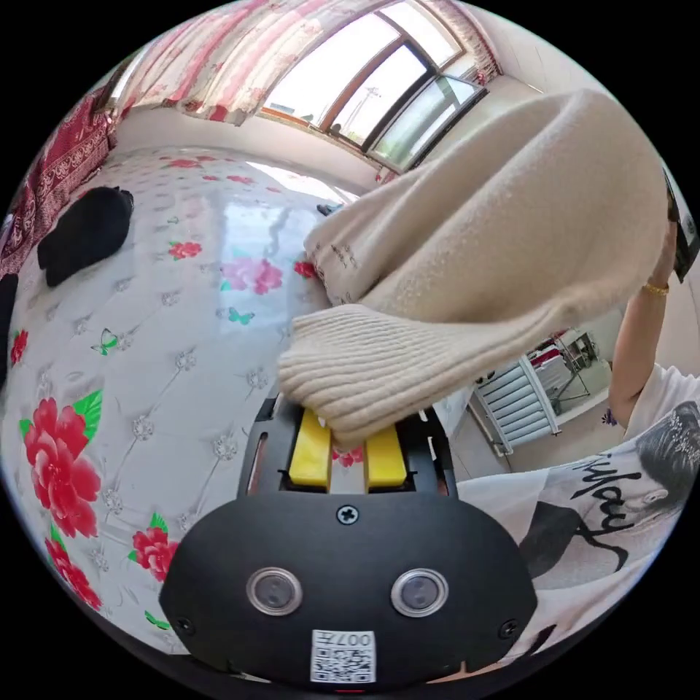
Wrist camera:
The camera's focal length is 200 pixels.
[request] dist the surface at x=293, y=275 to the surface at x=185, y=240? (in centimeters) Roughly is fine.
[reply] Approx. 30cm
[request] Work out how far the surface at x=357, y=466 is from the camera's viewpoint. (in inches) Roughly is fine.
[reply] Approx. 12in
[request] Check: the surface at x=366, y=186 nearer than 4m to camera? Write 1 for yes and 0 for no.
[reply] 1
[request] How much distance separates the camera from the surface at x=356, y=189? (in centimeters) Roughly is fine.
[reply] Approx. 169cm
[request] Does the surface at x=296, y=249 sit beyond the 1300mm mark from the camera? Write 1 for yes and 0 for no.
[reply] 0
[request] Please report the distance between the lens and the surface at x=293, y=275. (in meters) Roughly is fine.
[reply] Approx. 0.47m
